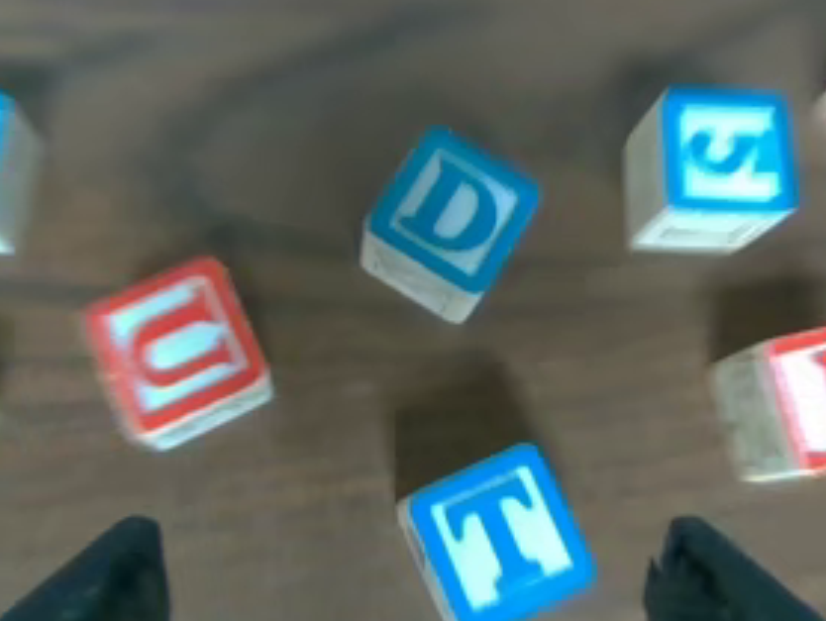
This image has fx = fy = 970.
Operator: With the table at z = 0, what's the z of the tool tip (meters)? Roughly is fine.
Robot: about 0.13 m
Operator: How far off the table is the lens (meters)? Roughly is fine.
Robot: about 0.23 m
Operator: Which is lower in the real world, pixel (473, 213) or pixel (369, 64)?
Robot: pixel (369, 64)
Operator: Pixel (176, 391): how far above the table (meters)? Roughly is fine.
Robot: about 0.03 m
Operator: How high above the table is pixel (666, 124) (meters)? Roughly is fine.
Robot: about 0.03 m
